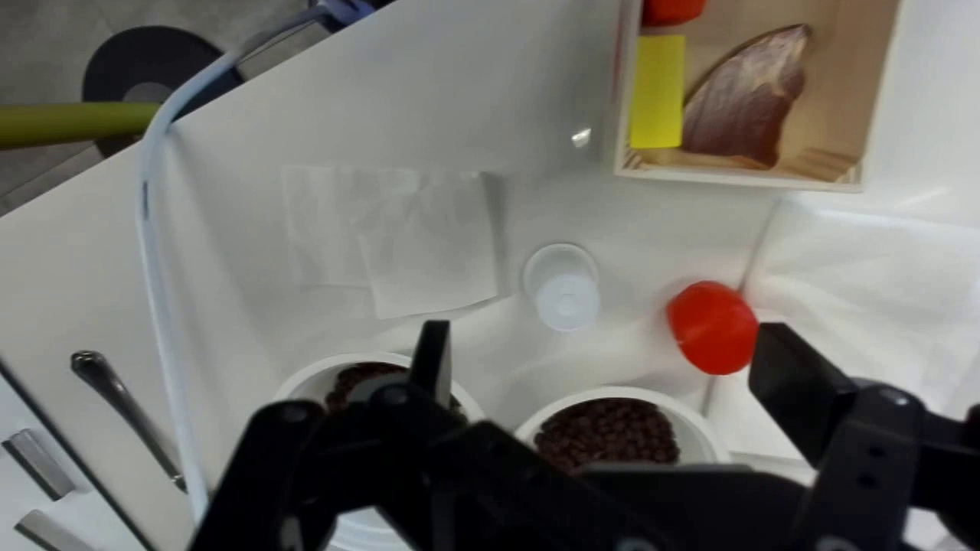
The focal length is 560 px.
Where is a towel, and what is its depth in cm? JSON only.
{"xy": [429, 245], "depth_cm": 37.8}
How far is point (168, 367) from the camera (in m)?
0.351
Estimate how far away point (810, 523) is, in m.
0.073
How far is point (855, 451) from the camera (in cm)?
9.1
